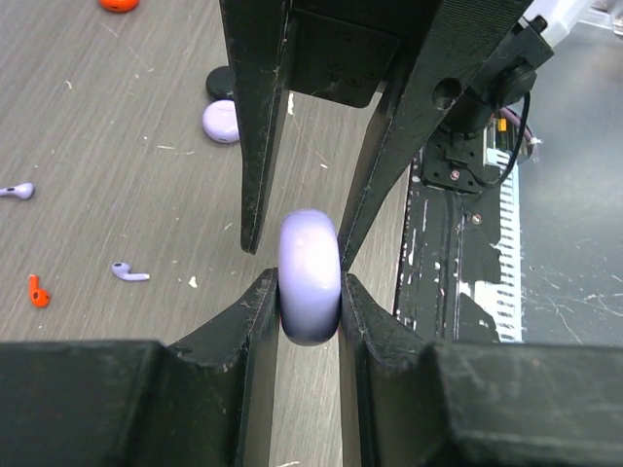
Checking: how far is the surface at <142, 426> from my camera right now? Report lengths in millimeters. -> 36 millimeters
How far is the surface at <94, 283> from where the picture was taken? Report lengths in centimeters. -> 34 centimeters
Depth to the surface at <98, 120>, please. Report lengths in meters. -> 0.41 meters
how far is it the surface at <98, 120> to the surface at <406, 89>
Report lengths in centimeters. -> 40 centimeters
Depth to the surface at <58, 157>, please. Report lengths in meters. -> 0.39 meters
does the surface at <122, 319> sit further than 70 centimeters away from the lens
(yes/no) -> no
